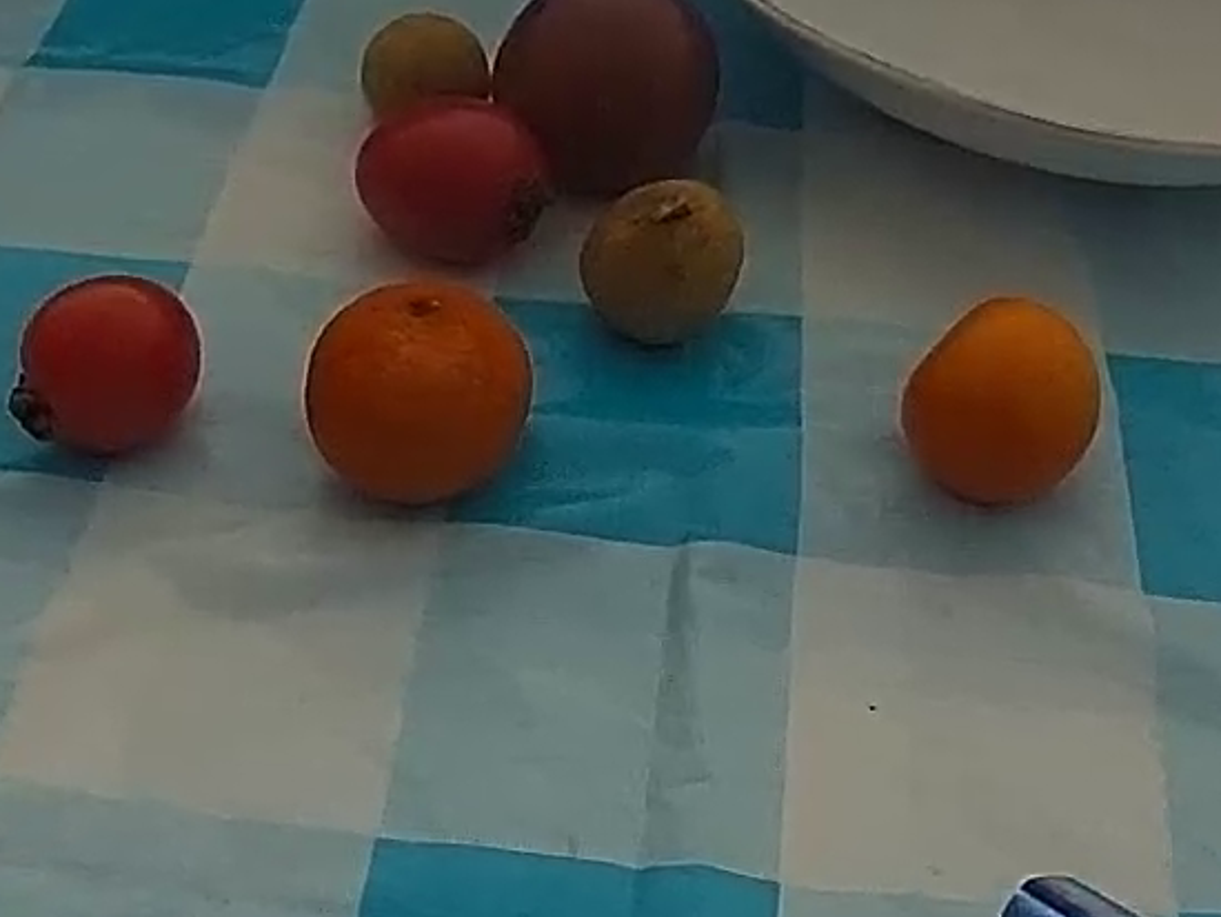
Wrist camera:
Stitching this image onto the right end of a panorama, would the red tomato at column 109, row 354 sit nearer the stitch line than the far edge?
Yes.

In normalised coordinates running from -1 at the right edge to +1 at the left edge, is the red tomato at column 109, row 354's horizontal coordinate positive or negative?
Positive.

